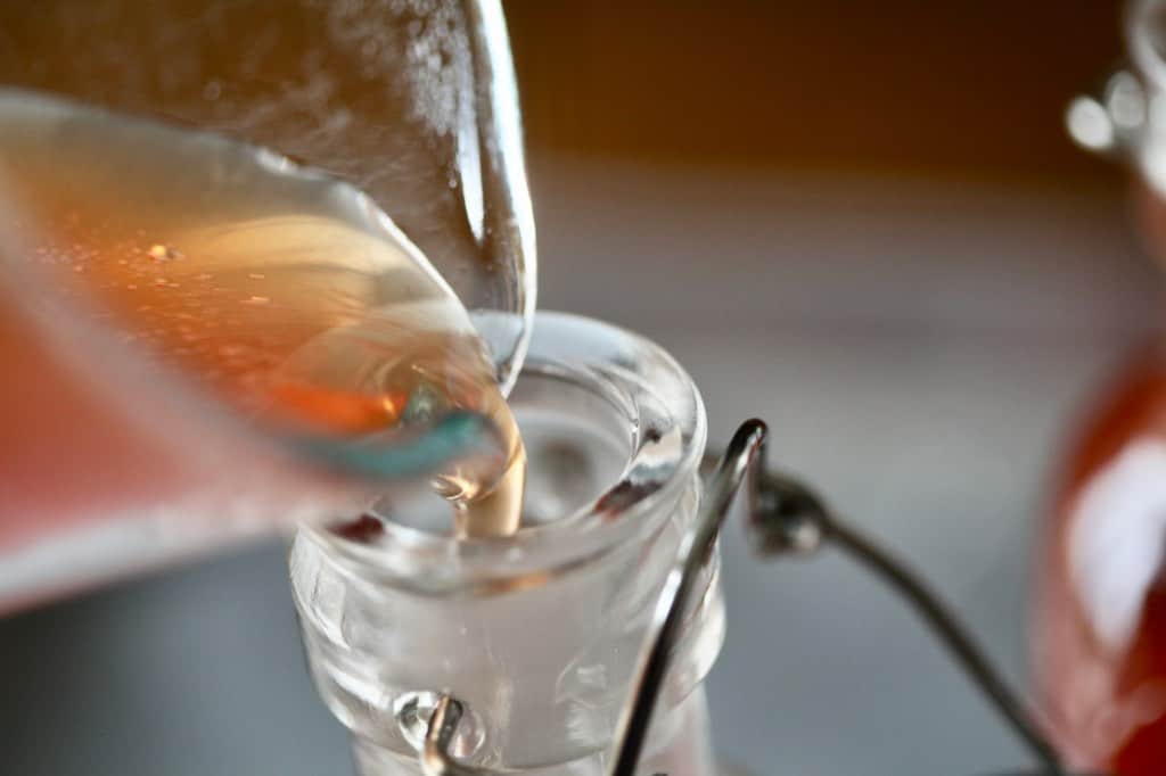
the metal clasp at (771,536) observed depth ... 21.5 centimeters
